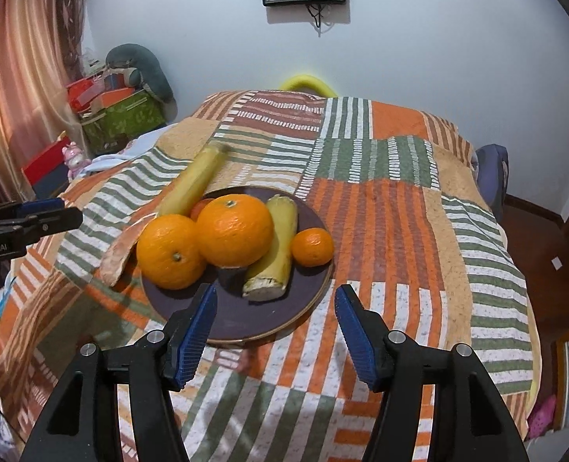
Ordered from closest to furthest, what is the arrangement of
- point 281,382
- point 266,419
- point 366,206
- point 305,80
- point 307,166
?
point 266,419
point 281,382
point 366,206
point 307,166
point 305,80

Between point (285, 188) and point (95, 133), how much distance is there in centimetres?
152.8

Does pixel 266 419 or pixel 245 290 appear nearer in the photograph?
pixel 266 419

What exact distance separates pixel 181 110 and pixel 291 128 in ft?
4.346

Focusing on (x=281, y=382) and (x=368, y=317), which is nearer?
(x=368, y=317)

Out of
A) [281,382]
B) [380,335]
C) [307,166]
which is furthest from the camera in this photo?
[307,166]

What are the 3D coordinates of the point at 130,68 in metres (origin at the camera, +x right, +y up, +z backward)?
(-0.947, 1.015, -1.026)

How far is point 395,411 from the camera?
0.044 m

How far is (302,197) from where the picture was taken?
0.331 m

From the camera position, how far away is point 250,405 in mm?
146

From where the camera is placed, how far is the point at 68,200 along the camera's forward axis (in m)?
0.295

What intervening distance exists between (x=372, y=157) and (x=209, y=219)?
0.308 meters

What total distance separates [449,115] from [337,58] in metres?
0.650

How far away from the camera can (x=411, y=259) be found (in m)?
0.225

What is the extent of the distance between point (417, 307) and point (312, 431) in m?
0.135

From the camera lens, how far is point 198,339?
8.4cm

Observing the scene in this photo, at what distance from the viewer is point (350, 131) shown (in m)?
0.430

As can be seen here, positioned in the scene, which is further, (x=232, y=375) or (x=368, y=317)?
(x=232, y=375)

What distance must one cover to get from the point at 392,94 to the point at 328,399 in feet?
4.231

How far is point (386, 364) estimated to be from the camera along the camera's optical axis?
0.212ft

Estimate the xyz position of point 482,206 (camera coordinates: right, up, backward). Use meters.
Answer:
(0.326, 0.040, -0.299)

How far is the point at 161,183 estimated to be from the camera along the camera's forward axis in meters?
0.354

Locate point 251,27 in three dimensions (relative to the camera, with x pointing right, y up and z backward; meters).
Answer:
(-0.158, 1.059, -0.922)
